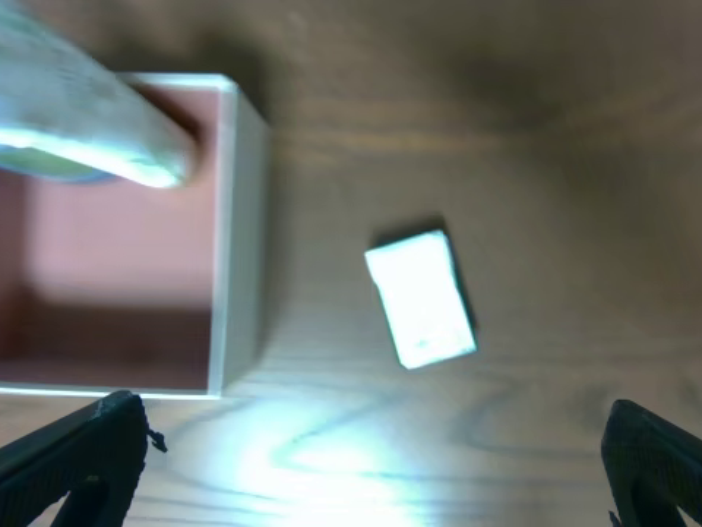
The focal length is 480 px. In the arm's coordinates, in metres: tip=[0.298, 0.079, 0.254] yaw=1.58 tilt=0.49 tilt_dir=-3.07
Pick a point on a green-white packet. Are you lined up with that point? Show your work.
Green-white packet: pixel (10, 95)
Spot straight below the gripper: (381, 328)
Offset right in the picture ≈ -0.158 m
Offset up in the picture ≈ 0.109 m
Picture right, in the arm's axes = (cos(yaw), sin(yaw)) = (cos(1.58), sin(1.58)) = (-0.009, 1.000)
Picture up, in the arm's axes = (-sin(yaw), cos(yaw)) = (-1.000, -0.009)
Move = offset right × picture right + offset up × picture up = -0.158 × (-0.009, 1.000) + 0.109 × (-1.000, -0.009) = (-0.108, -0.159) m
Goal = tip + move = (0.298, 0.079) + (-0.108, -0.159) = (0.190, -0.080) m
Length of the move = √((-0.108)² + (-0.159)²) = 0.192 m
Lined up (within 0.02 m)? 0.192 ≥ 0.02, so no
